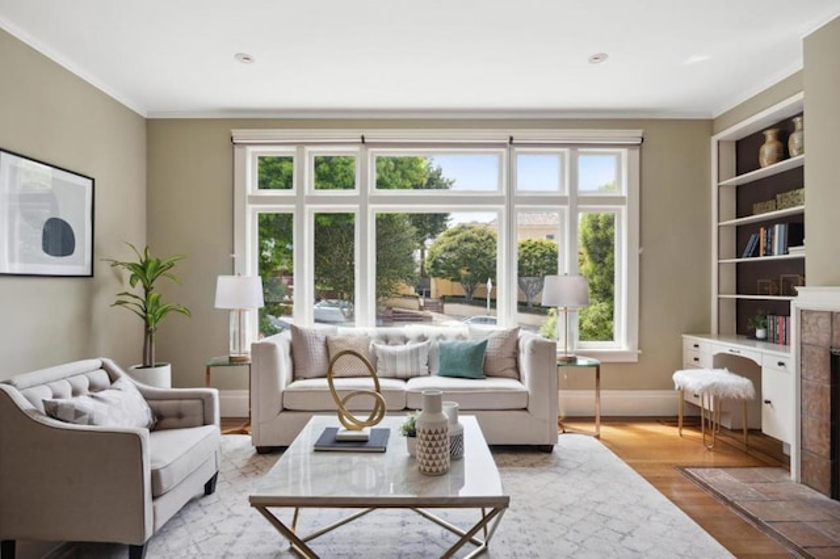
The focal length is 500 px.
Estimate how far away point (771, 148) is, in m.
3.878
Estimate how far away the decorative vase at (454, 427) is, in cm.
224.3
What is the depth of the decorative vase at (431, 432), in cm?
206.2
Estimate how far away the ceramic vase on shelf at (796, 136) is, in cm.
359.1
